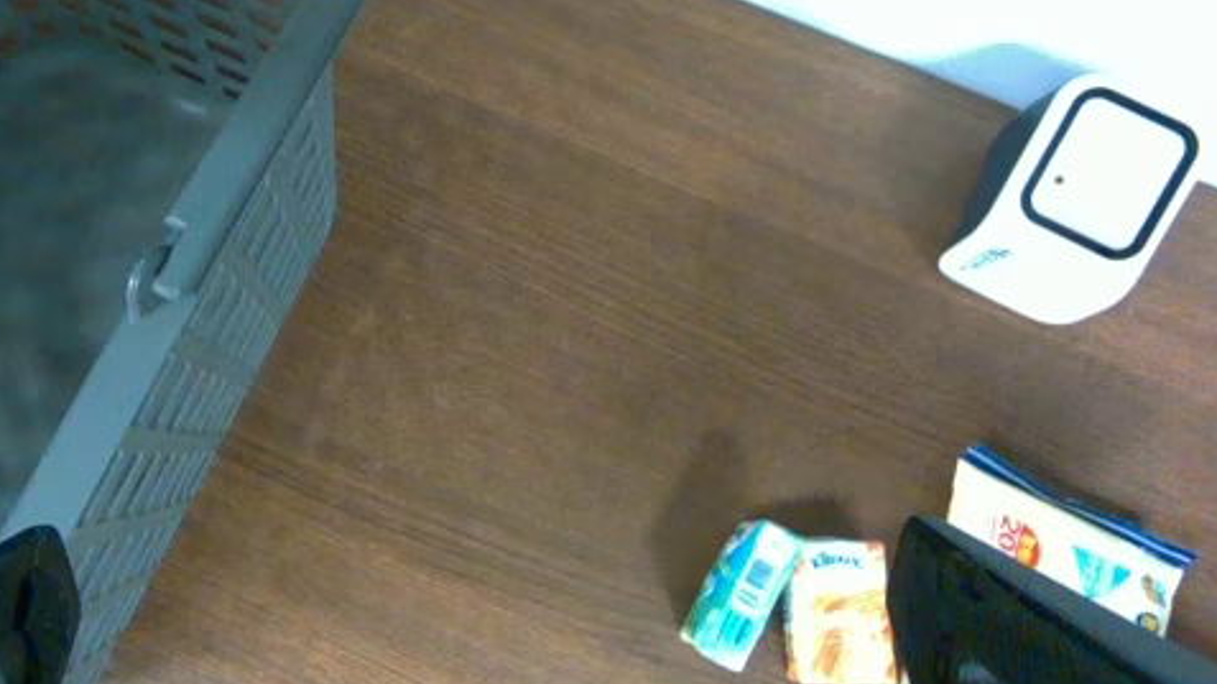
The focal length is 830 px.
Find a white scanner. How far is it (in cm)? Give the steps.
Position in the image: (1085, 182)
Edge pixels: (1019, 312), (1129, 91)
Size in pixels = √((1129 − 1019)² + (312 − 91)²) = 247 px
True size ≈ 14.2 cm
Distance from the camera = focal length × true size / size in pixels = 830 × 14.2 / 247 = 47.7 cm
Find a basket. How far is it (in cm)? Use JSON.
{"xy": [14, 6], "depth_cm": 47.8}
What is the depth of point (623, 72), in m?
0.57
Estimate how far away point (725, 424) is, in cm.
50.6
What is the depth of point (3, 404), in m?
0.47
